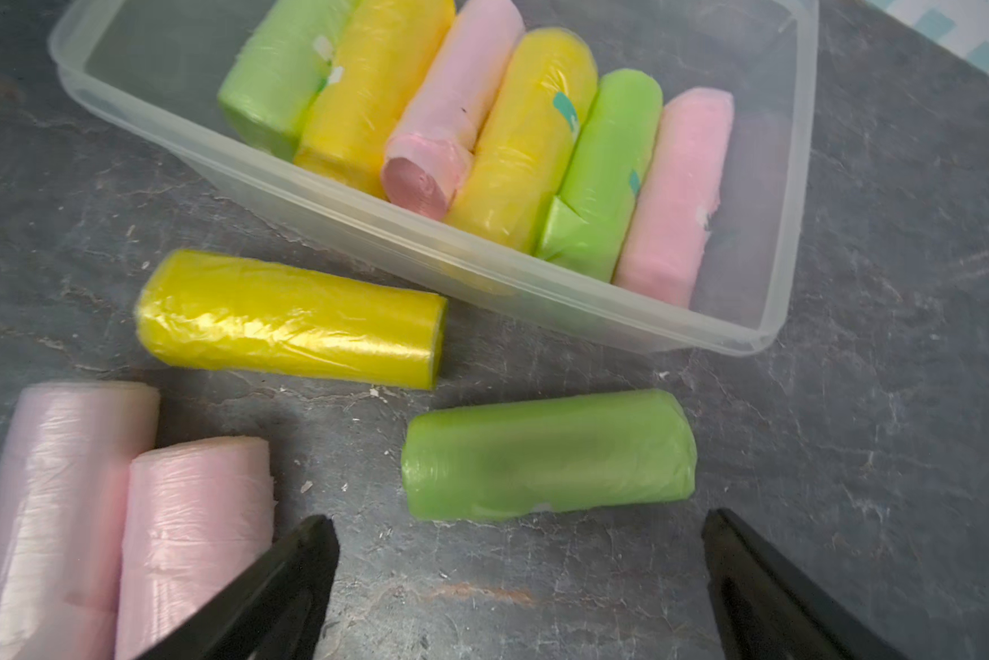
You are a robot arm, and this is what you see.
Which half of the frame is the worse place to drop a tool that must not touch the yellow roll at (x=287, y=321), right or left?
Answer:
Left
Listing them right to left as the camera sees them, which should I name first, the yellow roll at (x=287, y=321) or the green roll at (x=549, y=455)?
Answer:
The green roll
